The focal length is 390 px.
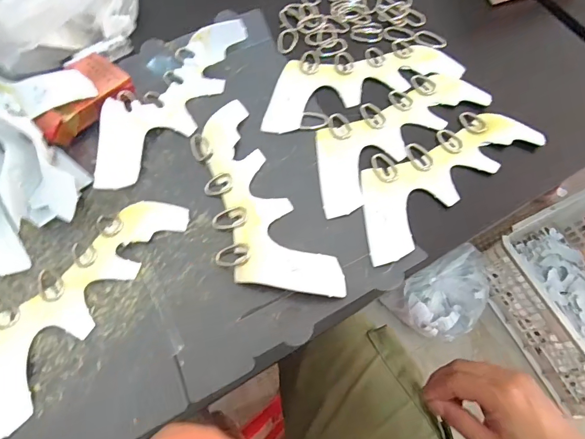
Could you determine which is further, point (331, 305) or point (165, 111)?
point (165, 111)

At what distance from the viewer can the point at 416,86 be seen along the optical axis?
418mm

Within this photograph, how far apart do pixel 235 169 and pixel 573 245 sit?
3.666ft

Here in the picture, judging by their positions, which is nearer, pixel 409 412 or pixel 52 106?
pixel 52 106

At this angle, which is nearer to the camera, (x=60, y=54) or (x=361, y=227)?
(x=361, y=227)

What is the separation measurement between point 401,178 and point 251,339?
0.200 metres

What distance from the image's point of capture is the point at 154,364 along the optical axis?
312 millimetres

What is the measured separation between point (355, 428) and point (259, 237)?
0.833 feet

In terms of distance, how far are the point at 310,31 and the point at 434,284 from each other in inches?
28.21

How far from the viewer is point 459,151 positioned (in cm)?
38.5

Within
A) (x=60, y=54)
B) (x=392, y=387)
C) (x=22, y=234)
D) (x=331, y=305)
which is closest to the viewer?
(x=331, y=305)

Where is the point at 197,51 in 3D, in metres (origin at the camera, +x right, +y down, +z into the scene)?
(-0.101, -0.179, 0.422)

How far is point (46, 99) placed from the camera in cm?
37.4

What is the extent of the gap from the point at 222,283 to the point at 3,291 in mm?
186

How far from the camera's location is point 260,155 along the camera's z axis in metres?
0.383

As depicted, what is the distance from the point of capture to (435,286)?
0.964 m

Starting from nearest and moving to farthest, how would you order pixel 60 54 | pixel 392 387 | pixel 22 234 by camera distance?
pixel 22 234 → pixel 60 54 → pixel 392 387

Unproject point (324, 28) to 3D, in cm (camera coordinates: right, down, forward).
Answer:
(3.7, -21.7, 44.9)

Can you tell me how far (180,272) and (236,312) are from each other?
60 mm

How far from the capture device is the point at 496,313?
3.421 feet

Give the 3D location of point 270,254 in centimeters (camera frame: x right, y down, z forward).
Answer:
(-1.9, 3.0, 33.6)

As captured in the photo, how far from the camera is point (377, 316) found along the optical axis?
1.015 metres

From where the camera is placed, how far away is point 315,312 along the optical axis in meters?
0.320
